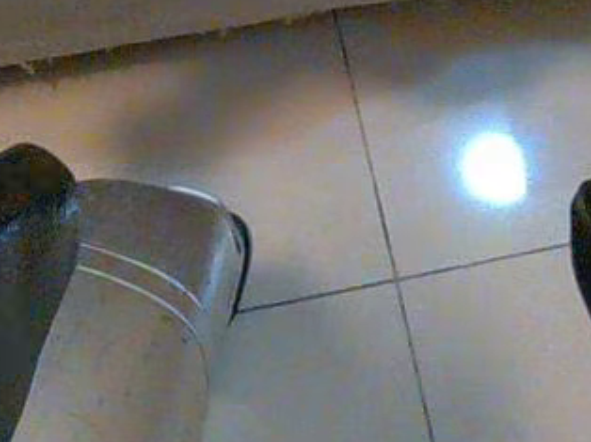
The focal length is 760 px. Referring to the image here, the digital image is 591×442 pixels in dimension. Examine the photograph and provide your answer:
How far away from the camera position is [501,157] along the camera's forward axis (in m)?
0.722

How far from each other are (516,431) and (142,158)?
1.321 feet

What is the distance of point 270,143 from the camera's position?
2.300 feet

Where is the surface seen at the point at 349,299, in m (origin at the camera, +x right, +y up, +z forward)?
(0.046, -0.068, 0.695)

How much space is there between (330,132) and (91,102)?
0.721ft

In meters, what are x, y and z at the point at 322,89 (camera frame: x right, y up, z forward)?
(0.025, 0.123, 0.709)

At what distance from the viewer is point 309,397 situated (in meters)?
0.678

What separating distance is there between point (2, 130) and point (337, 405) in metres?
0.378

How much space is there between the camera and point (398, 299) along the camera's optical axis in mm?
697

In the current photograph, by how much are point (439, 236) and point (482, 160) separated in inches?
3.26

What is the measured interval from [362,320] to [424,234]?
96mm

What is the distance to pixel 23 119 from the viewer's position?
67.2 centimetres

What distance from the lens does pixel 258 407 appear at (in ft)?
2.207

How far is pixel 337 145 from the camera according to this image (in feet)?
2.321

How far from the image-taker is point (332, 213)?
2.306ft

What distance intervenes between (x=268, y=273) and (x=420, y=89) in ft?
0.733

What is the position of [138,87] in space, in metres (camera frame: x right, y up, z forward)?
(-0.144, 0.122, 0.688)

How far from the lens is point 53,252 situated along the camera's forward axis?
0.095 meters
